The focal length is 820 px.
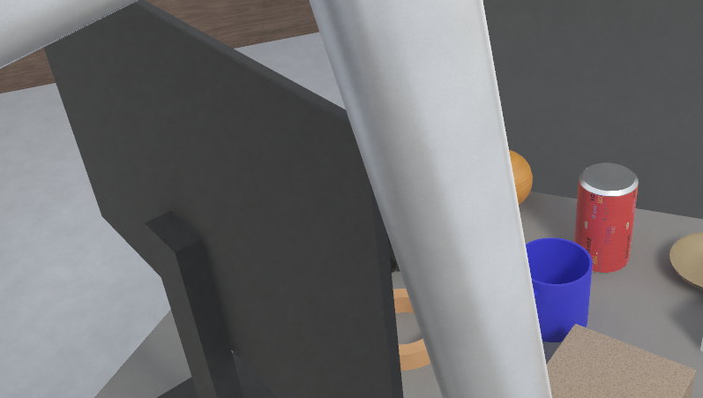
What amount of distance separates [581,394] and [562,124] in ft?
2.31

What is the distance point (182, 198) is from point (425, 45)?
1.396 feet

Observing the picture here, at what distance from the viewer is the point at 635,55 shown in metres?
1.28

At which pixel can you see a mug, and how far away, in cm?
(559, 298), 87.1 cm

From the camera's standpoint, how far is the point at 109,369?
203.8 cm

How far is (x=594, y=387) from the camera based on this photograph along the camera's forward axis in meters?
0.79

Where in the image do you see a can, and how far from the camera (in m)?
(606, 214), 0.937 m

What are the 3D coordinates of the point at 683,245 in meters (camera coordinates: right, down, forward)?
(0.400, 0.056, 0.990)

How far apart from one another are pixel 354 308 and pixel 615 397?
1.325 feet

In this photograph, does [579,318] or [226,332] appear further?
[579,318]

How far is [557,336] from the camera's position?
904mm

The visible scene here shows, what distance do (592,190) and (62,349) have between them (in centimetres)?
160.9

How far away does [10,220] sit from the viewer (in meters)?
2.63

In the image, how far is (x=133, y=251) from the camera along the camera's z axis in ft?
7.96

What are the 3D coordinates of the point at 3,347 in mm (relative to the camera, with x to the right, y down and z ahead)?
(-907, 387, 2142)

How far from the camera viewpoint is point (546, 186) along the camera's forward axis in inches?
58.49

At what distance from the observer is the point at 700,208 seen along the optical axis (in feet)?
4.53

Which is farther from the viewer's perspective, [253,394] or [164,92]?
[253,394]
